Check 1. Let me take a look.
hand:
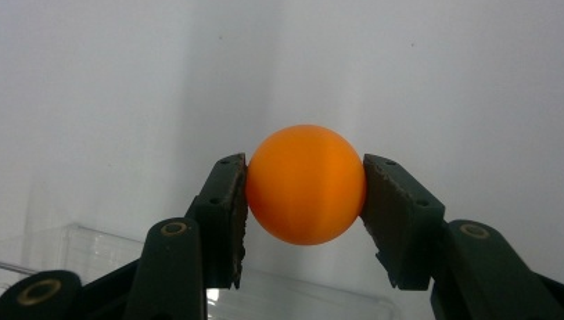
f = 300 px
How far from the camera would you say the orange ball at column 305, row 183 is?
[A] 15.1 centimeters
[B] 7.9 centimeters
[B]
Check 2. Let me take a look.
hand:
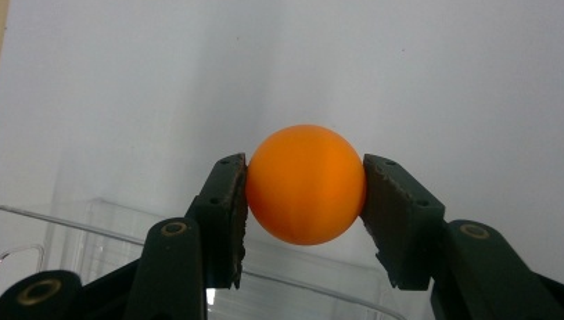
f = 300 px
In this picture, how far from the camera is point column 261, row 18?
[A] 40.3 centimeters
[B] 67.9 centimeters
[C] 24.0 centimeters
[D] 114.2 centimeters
[C]
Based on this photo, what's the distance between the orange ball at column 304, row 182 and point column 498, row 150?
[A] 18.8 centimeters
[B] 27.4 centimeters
[A]
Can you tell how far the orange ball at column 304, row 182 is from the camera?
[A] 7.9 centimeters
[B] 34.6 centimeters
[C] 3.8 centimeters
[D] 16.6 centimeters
[A]
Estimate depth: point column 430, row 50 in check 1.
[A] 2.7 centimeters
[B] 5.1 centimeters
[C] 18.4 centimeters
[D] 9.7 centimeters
[C]
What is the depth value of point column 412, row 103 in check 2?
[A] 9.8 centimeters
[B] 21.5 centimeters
[B]
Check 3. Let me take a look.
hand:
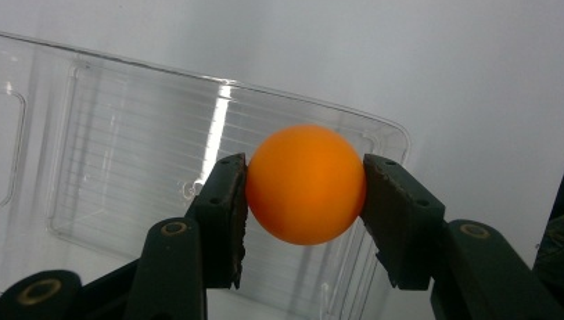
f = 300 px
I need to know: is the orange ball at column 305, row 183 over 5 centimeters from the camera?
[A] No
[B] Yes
[B]
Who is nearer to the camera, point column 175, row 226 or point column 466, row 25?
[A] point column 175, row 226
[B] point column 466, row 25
[A]
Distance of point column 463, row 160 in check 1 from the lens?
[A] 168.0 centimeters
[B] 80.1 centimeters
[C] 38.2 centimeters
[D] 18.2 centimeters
[D]
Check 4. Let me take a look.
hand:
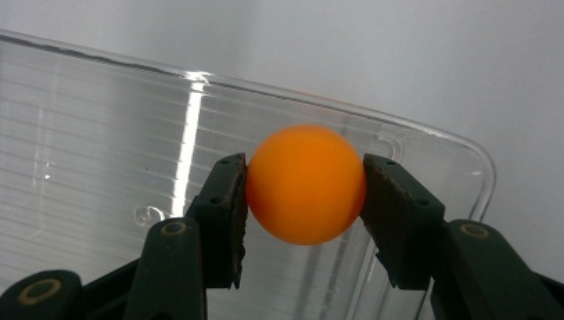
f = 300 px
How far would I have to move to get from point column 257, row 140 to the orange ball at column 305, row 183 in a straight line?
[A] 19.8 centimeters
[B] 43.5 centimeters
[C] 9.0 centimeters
[C]
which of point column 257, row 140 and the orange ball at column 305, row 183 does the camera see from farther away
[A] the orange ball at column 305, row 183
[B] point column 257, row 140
[B]
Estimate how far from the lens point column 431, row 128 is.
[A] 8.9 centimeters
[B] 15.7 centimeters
[B]
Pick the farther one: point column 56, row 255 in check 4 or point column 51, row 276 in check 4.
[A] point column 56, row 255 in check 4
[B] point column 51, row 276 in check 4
[A]
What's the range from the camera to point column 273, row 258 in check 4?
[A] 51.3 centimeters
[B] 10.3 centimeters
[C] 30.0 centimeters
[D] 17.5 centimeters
[D]
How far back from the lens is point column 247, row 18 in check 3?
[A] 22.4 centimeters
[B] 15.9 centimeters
[A]
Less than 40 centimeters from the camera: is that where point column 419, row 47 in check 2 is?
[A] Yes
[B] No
[A]
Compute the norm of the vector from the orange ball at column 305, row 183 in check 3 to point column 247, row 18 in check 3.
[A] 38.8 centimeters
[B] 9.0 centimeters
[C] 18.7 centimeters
[C]
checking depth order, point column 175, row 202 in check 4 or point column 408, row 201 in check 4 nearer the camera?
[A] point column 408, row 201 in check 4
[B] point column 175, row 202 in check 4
[A]
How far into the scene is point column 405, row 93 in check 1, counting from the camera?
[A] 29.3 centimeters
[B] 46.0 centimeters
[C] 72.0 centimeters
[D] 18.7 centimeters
[D]
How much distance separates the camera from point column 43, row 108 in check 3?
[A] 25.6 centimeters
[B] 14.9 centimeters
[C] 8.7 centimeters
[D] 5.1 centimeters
[A]
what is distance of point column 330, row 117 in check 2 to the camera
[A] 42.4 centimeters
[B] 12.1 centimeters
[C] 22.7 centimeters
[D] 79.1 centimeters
[C]
